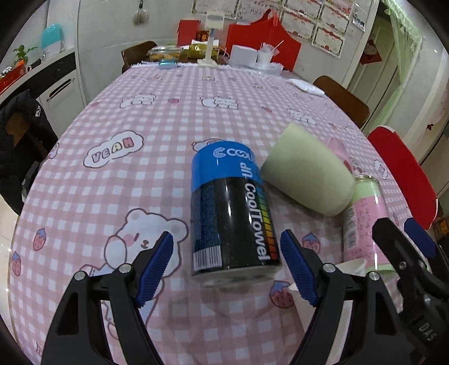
Question: Wider than 0.023 m? I mean the tin can near <234, 245>. Return a boolean.
Answer: True

